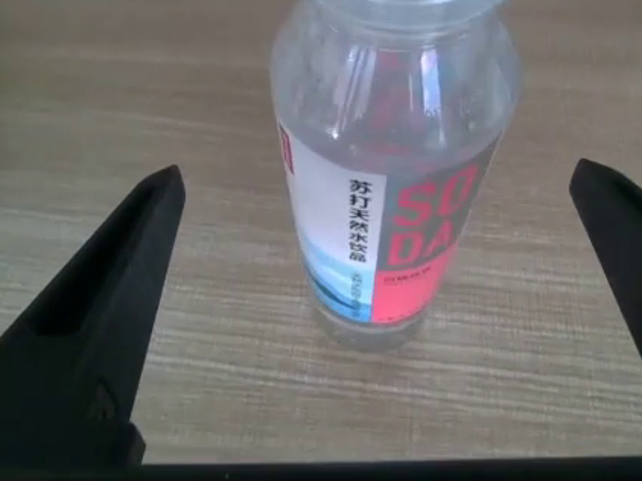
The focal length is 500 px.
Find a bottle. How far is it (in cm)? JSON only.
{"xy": [396, 64], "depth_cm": 8.9}
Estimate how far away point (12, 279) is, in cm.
24.9
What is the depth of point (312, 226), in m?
0.132
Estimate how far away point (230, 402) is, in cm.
21.5
